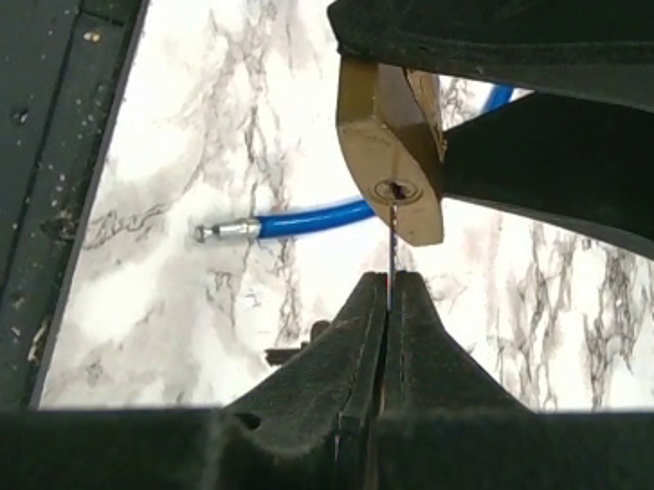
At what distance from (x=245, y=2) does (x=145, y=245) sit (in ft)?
0.471

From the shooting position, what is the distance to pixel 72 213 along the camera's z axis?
1.112ft

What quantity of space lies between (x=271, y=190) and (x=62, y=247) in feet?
0.351

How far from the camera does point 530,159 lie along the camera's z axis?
0.593ft

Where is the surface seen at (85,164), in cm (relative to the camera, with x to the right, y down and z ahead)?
(-11.1, -3.8, 34.3)

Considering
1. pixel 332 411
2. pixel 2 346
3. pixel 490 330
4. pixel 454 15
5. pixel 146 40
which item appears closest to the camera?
pixel 332 411

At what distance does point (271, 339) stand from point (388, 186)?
0.767 feet

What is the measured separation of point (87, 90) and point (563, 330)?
353 mm

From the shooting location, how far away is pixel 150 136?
1.166 ft

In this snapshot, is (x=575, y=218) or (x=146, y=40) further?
(x=146, y=40)

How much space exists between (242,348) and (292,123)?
0.410 feet

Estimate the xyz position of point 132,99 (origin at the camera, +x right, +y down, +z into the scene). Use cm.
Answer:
(-9.3, -7.0, 35.2)

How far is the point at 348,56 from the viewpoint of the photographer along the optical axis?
0.485 feet

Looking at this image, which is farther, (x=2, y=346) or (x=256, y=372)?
(x=256, y=372)

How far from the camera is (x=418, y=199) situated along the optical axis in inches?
6.44

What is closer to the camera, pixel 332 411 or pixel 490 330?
pixel 332 411

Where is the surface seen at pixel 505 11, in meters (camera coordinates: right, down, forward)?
(0.034, -0.045, 0.130)

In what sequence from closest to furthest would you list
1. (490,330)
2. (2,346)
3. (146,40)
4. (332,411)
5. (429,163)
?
(332,411), (429,163), (2,346), (146,40), (490,330)

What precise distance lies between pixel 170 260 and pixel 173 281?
11 mm

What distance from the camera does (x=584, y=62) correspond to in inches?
4.48

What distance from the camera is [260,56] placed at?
390mm

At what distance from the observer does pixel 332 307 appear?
0.404m

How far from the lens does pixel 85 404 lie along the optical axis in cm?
33.3
